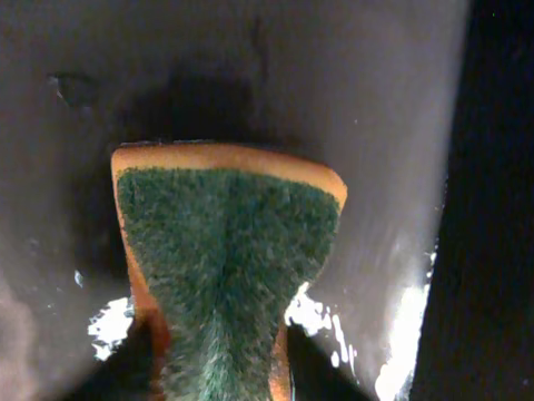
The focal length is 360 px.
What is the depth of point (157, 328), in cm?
8.2
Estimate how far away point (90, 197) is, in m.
0.101
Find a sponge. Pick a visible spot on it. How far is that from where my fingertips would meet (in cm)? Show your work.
Where the fingertips would meet: at (216, 329), depth ~ 9.5 cm
Sponge: at (230, 207), depth ~ 8.3 cm
Ahead = object depth - fingertip depth = 8.3 - 9.5 = -1.2 cm
Right of the fingertips ~ 0.3 cm
Down from the fingertips ~ -3.2 cm
Straight-line distance = sqrt(ahead**2 + right**2 + down**2) = sqrt((-1.2)**2 + 0.3**2 + (-3.2)**2) = 3.4 cm
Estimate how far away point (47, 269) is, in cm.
10.5
